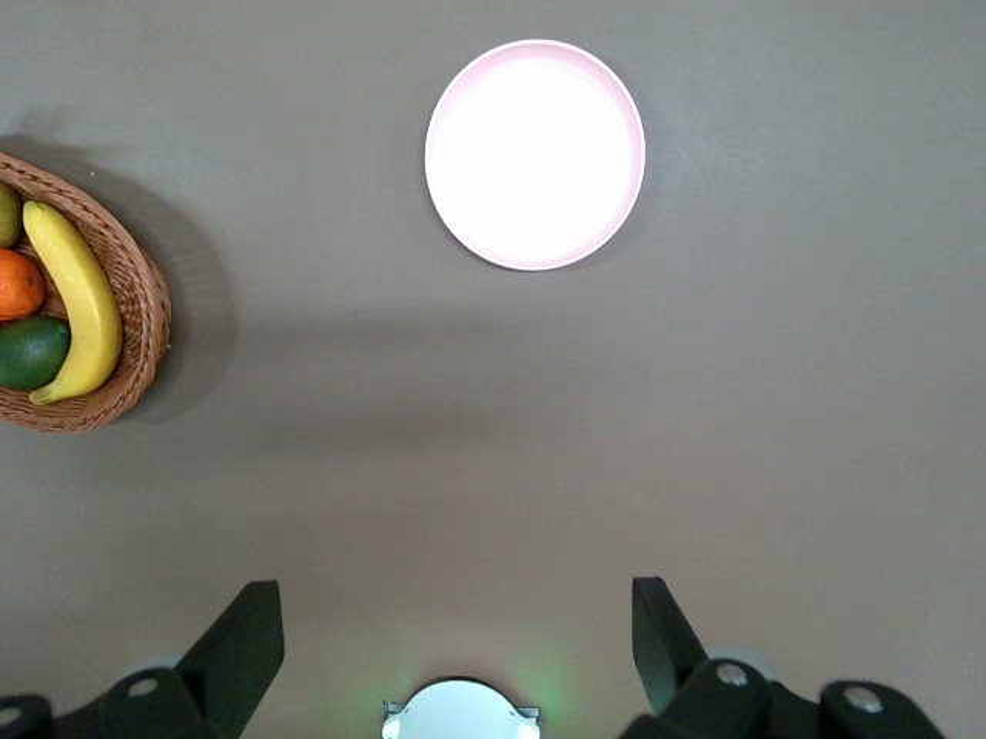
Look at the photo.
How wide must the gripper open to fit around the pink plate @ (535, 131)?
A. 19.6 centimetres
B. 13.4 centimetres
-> A.
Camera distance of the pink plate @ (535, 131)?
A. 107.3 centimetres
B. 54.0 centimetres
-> B.
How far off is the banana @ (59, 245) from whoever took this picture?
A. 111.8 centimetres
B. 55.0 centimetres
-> B.
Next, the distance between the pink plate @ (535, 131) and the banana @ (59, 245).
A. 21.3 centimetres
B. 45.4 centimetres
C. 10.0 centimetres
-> B.
